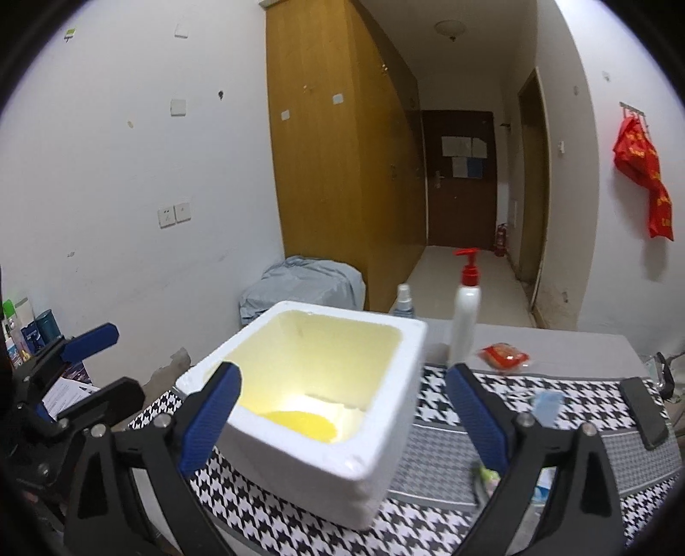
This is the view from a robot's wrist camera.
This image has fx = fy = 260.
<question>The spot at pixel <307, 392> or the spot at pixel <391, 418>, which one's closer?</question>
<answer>spot at pixel <391, 418></answer>
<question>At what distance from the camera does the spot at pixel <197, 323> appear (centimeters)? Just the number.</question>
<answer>115.3</answer>
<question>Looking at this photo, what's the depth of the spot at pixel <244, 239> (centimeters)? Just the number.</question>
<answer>139.1</answer>
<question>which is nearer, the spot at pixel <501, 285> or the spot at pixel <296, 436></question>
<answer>spot at pixel <296, 436></answer>
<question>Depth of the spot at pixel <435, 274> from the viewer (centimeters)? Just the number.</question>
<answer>274.1</answer>
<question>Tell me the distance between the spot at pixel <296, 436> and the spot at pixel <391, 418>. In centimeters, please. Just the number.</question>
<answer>6.0</answer>
